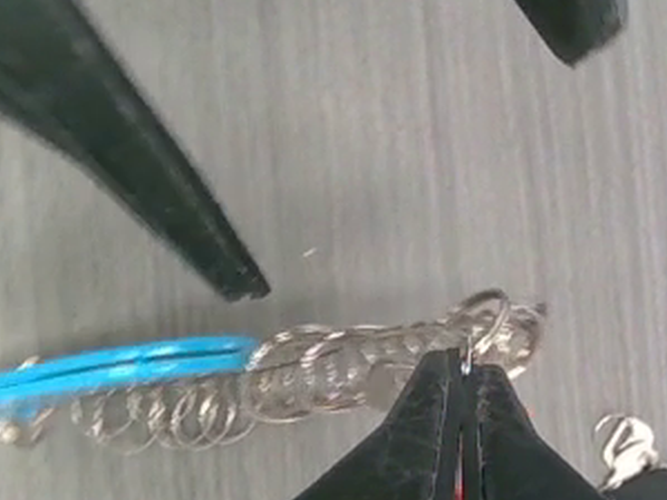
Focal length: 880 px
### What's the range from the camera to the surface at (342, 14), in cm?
33.4cm

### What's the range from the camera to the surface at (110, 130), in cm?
9.7cm

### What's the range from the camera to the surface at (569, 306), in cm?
35.6cm

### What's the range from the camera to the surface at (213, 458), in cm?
31.2cm

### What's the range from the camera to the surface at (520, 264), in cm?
35.0cm

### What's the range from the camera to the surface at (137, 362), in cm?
29.6cm

